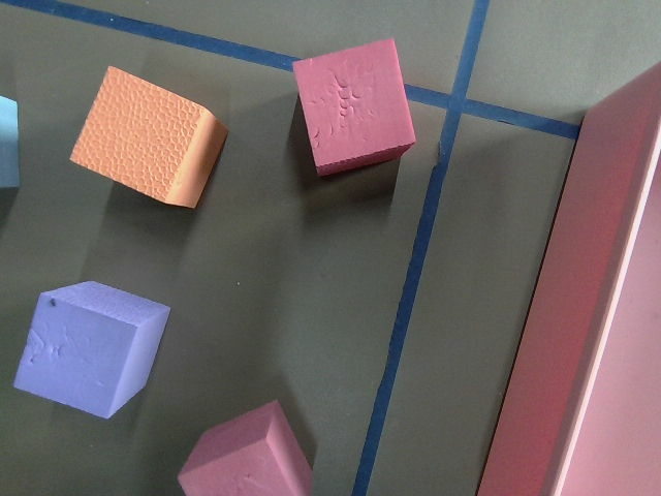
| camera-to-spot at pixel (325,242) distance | 337 millimetres |
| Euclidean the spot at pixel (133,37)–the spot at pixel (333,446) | 321 millimetres |
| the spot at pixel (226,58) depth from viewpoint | 332 millimetres |
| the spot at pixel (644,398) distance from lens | 339 millimetres |
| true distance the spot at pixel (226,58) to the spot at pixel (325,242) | 145 millimetres |
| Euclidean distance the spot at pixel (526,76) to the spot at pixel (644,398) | 243 millimetres |
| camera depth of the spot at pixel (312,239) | 337 millimetres |
